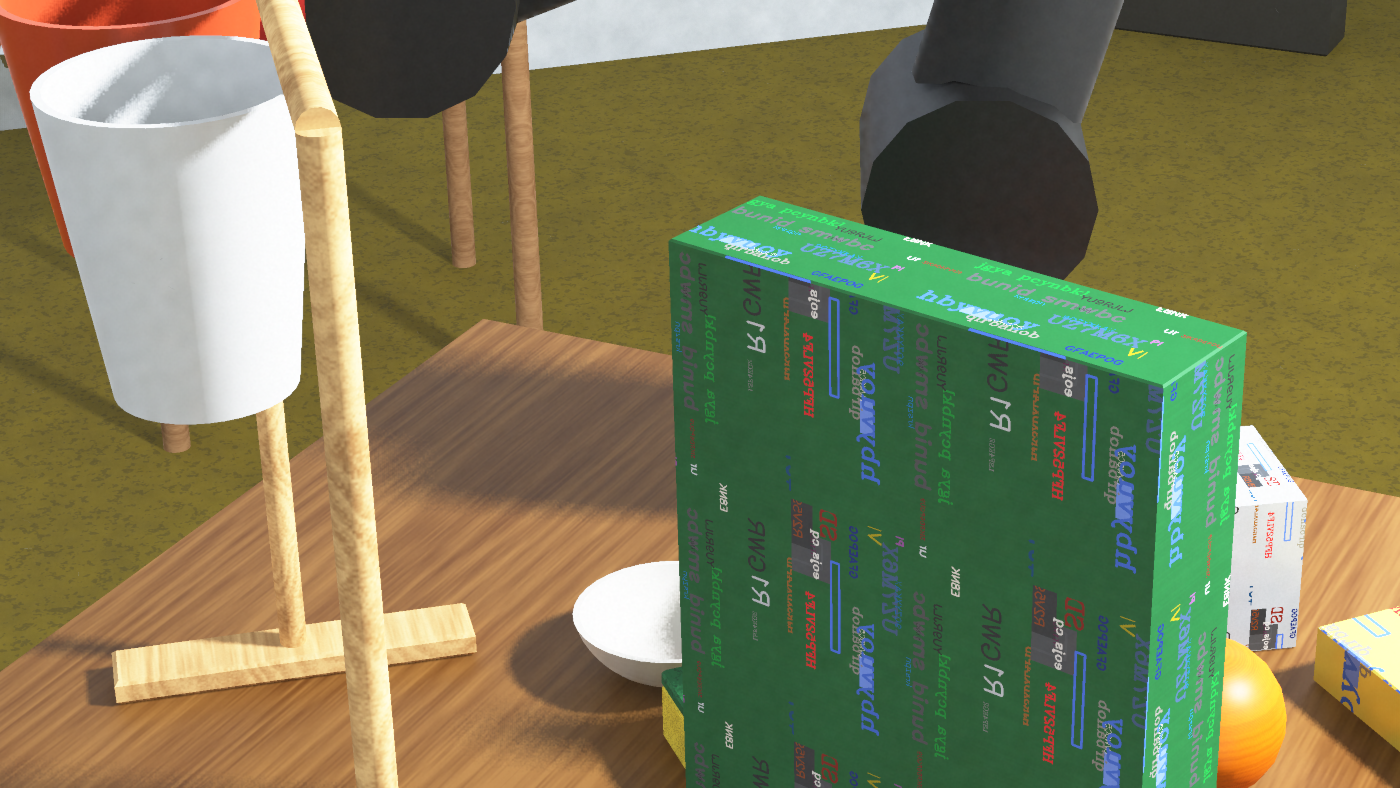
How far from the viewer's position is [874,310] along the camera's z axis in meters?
0.926

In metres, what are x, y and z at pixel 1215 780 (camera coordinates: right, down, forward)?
(0.181, 0.135, 0.970)

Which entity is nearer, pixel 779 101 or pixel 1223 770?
pixel 1223 770

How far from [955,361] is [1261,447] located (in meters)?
0.380

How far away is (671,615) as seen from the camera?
1.263 metres

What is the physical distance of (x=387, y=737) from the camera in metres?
0.792

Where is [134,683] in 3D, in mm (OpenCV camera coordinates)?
(-248, 127, 1216)

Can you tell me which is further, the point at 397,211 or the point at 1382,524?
the point at 397,211

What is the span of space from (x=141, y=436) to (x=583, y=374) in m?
1.490

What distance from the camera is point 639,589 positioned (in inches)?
49.72

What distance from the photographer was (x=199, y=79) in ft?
2.732

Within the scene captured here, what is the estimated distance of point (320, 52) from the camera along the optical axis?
1.216m

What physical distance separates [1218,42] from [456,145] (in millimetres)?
1278

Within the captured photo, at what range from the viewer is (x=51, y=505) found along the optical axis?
9.097 ft

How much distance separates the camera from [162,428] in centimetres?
286.5

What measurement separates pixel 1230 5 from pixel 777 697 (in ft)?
10.034

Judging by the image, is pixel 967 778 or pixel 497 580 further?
pixel 497 580
